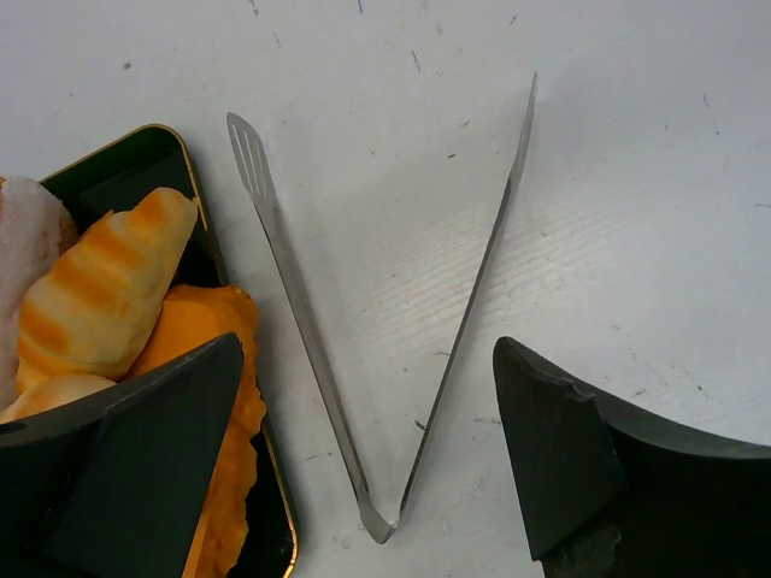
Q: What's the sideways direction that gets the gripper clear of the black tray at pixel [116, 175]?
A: right
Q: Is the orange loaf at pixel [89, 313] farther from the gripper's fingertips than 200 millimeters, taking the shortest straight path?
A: Nope
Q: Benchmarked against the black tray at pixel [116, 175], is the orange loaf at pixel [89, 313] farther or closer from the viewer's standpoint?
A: closer
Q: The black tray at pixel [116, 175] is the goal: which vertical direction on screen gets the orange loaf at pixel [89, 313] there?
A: up
